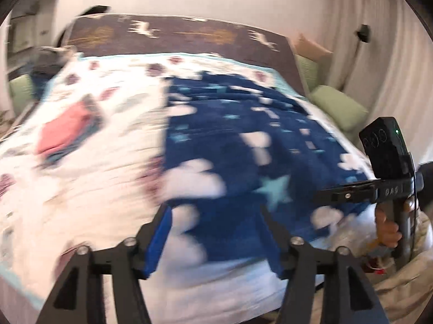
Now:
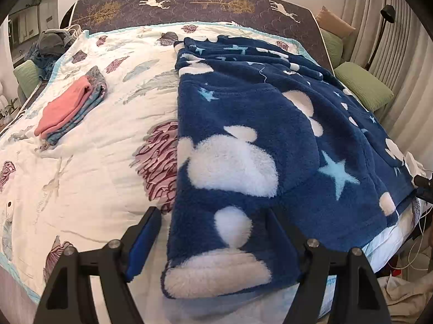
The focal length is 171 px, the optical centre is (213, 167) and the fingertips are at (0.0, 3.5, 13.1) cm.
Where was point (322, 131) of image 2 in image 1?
[270, 160]
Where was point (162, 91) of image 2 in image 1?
[154, 127]
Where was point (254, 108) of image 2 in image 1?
[218, 147]
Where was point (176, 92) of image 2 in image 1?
[165, 129]
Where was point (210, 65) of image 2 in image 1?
[193, 106]
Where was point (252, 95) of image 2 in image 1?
[218, 136]
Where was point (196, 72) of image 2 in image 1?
[181, 113]
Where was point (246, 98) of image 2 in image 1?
[213, 139]
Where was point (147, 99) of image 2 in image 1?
[142, 133]
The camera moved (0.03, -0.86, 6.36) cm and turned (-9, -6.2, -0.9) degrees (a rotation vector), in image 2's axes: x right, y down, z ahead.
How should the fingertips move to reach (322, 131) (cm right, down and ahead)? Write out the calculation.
Same point in image 1: (270, 160)
Lens distortion: too large to triangulate
Depth ≈ 15.3 cm
Right of the camera ≈ 11.7 cm
Down from the camera ≈ -3.8 cm
From the fingertips = (right, down, depth) - fingertips = (11.7, -3.8, 15.3) - (0.0, 3.5, 13.1) = (11.7, -7.3, 2.2) cm
Is that point where the fingertips would close? no
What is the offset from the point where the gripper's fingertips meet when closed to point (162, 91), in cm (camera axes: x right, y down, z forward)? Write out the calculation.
Same point in image 1: (154, 127)
Lens distortion: significant, but it mostly cancels in the depth
Without the rotation = (154, 127) rotated by (9, 6.2, 0.9) degrees = (173, 98)
Parallax in x = 173 - 162 = 11 px
Pixels from centre = 173 - 213 = -40 px
Depth = (focal length × move right - pixels from centre × move ahead) / parallax = (171 × 0.03 - (-40) × 6.36) / 11 = (5.13 - (-254.4)) / 11 = 259.53 / 11 = 23.6 cm
Right of the camera ≈ -7.7 cm
Down from the camera ≈ -11.6 cm
From the fingertips = (right, down, depth) - fingertips = (-7.7, -11.6, 23.6) - (0.0, 3.5, 13.1) = (-7.7, -15.1, 10.5) cm
Is that point where the fingertips would close? no
